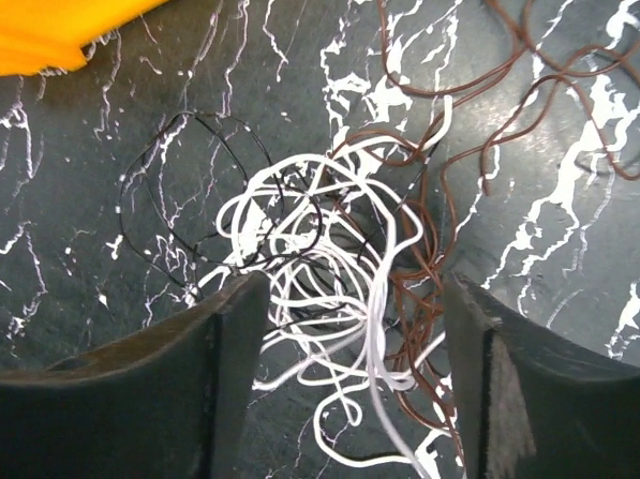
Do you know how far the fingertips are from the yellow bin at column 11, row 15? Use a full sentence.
The gap between the jaw tips and the yellow bin at column 11, row 15 is about 0.174 m.
